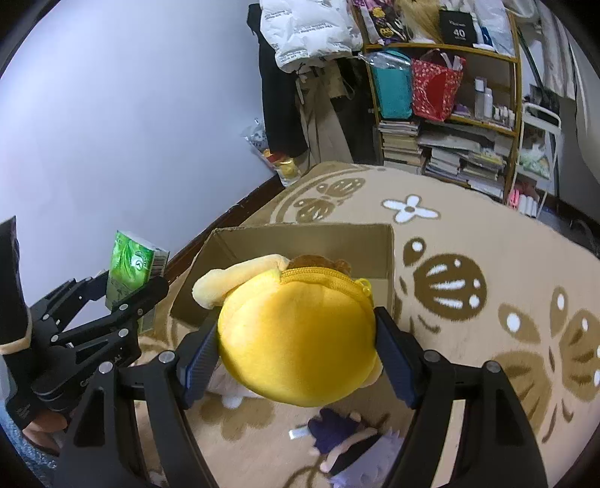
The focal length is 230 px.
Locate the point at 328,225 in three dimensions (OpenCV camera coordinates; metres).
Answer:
(0.033, -0.026, 0.260)

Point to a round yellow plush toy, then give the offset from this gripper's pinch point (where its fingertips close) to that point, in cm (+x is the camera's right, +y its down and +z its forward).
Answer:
(296, 345), offset (-0.2, 0.4, -3.7)

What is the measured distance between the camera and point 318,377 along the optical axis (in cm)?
9.3

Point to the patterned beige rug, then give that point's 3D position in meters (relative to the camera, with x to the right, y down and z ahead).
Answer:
(488, 233), at (0.334, -0.028, 0.309)

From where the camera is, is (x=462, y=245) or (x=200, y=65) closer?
(x=462, y=245)

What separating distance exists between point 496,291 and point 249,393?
0.368m

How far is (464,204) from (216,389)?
0.532 metres

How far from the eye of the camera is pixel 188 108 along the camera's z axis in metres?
0.866

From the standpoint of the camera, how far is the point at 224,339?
0.309 feet

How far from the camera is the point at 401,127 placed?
874 millimetres

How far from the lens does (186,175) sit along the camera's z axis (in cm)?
101.5

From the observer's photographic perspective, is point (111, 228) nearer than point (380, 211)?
No

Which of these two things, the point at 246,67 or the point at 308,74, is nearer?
the point at 308,74

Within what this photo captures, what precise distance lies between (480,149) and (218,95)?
127.9 cm

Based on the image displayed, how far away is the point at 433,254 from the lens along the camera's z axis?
31.5 centimetres

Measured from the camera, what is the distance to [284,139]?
103.3cm

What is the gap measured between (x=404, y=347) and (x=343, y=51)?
0.900 metres

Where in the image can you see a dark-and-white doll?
(349, 447)

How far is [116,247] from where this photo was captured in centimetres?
15.0

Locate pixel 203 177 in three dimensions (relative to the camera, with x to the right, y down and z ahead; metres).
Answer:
(-0.496, -0.367, 1.079)
